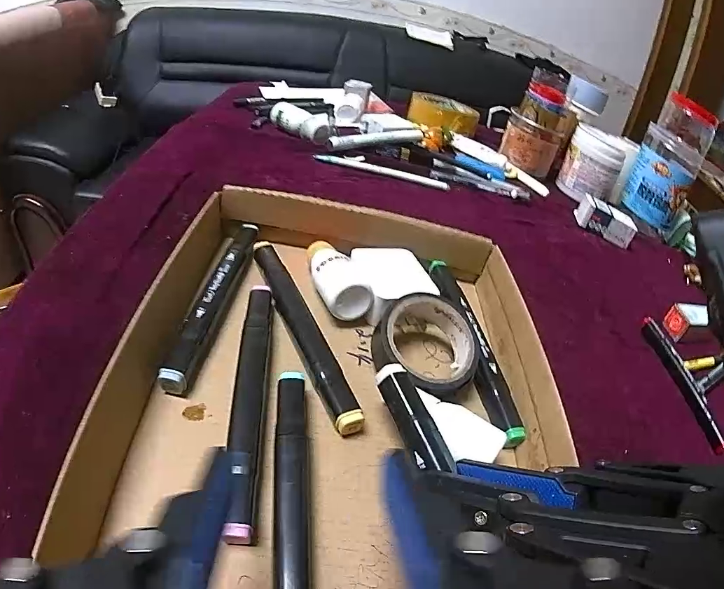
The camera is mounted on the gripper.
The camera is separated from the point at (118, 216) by 295 mm.
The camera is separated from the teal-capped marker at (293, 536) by 141 mm.
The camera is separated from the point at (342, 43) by 1353 mm.
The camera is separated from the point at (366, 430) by 202 mm.
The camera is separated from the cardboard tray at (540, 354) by 227 mm.
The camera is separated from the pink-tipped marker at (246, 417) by 176 mm.
